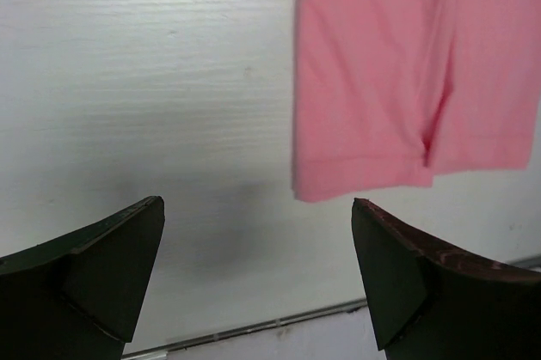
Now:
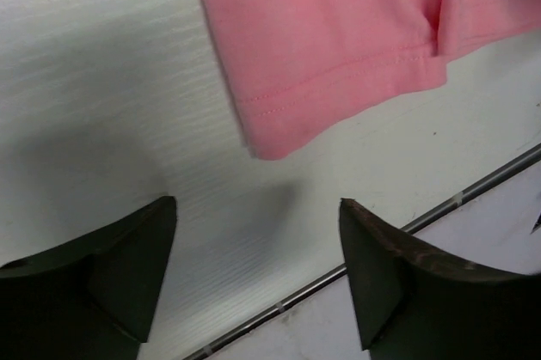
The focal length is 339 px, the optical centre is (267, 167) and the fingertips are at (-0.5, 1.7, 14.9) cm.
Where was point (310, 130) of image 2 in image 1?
[337, 190]
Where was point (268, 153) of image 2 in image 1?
[306, 197]
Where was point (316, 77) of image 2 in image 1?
[347, 159]
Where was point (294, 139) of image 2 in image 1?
[325, 193]
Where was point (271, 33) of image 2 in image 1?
[327, 126]
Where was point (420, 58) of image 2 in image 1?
[415, 165]
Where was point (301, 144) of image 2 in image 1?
[328, 198]
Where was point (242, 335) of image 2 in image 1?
[244, 334]
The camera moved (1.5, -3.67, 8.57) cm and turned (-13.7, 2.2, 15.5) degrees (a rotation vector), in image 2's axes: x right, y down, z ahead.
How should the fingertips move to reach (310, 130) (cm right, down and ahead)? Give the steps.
Match in image 1: (337, 190)
Lens distortion: small
Without the rotation = (337, 190) rotated by (13.7, -2.2, -15.5) degrees = (317, 91)
Disparity in y = 91 − 130 = -39 px
Pixels from centre = 91 − 167 = -76 px
Depth = (focal length × move down − pixels from centre × move ahead) ÷ disparity = (339 × (-3.67) − (-76) × 8.57) ÷ (-39) = (-1244.13 − (-651.32)) ÷ (-39) = -592.81 ÷ (-39) = 15.2 cm
Right of the camera = (x − centre x) × depth ÷ focal length = (310 − 267) × 15.2 ÷ 339 = 1.9 cm
Down from the camera = (y − centre y) × depth ÷ focal length = (130 − 167) × 15.2 ÷ 339 = -1.7 cm
From the fingertips = (right, down, depth) − fingertips = (1.9, -1.7, 15.2) − (-0.5, 1.7, 14.9) = (2.4, -3.4, 0.3) cm
Would closing now pinch that exact spot? no
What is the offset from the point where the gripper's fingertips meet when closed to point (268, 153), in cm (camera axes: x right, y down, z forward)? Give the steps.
Match in image 1: (306, 197)
Lens distortion: small
Without the rotation = (306, 197) rotated by (13.7, -2.2, -15.5) degrees = (289, 107)
Disparity in y = 107 − 153 = -46 px
Pixels from centre = 107 − 167 = -60 px
Depth = (focal length × move down − pixels from centre × move ahead) ÷ disparity = (339 × (-3.67) − (-60) × 8.57) ÷ (-46) = (-1244.13 − (-514.2)) ÷ (-46) = -729.93 ÷ (-46) = 15.9 cm
Right of the camera = (x − centre x) × depth ÷ focal length = (268 − 267) × 15.9 ÷ 339 = 0.0 cm
Down from the camera = (y − centre y) × depth ÷ focal length = (153 − 167) × 15.9 ÷ 339 = -0.7 cm
From the fingertips = (right, down, depth) − fingertips = (0.0, -0.7, 15.9) − (-0.5, 1.7, 14.9) = (0.5, -2.4, 1.0) cm
Would closing now pinch that exact spot? no
